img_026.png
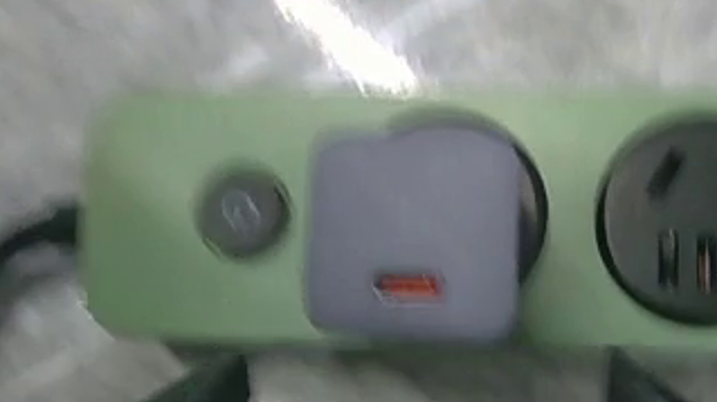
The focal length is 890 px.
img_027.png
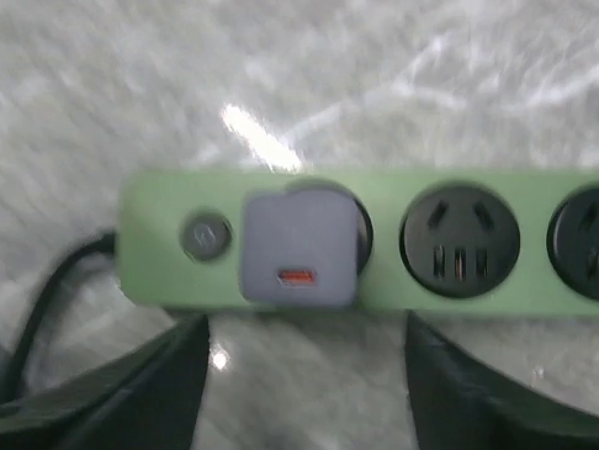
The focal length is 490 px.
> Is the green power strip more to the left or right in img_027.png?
left
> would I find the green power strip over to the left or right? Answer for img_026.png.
left
